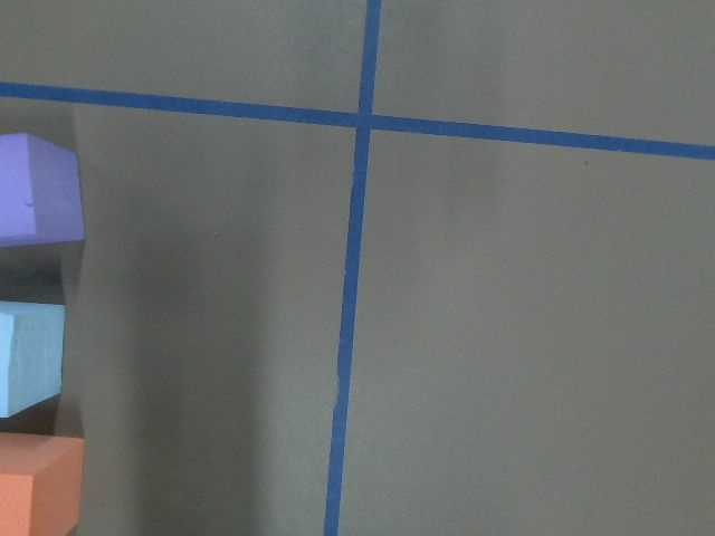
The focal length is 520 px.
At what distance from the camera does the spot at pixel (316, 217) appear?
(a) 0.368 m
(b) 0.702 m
(a)
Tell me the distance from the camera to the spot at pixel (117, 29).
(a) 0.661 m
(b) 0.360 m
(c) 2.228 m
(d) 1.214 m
(b)
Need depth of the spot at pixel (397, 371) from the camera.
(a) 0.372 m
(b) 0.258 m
(a)
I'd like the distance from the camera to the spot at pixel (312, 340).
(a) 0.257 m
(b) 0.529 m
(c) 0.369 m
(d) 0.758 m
(c)
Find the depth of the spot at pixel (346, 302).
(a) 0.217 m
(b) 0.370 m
(b)
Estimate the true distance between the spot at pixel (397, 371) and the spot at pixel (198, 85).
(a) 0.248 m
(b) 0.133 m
(a)
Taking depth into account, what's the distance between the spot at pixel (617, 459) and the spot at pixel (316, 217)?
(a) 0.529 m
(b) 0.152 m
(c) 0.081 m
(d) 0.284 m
(d)
